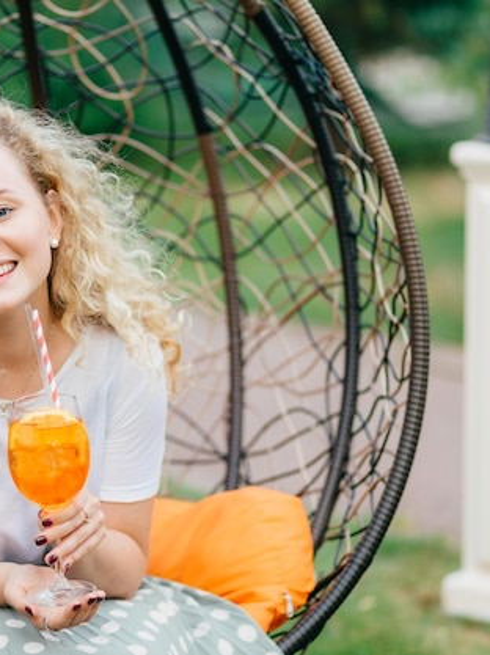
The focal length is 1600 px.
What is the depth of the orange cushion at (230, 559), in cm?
269.1
